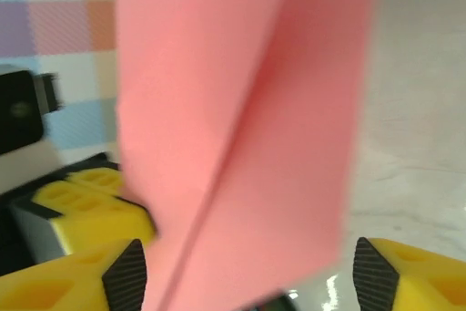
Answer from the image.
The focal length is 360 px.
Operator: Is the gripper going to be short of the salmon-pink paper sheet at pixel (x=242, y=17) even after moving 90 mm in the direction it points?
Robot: no
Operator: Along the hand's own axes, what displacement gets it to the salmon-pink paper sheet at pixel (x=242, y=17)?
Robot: 2 mm left; 53 mm up; 43 mm forward
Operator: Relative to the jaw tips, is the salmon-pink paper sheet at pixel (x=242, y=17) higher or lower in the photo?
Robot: higher
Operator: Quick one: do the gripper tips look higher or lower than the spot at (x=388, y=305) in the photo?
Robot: higher
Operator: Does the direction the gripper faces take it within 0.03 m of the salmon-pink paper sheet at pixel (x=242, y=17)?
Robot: no
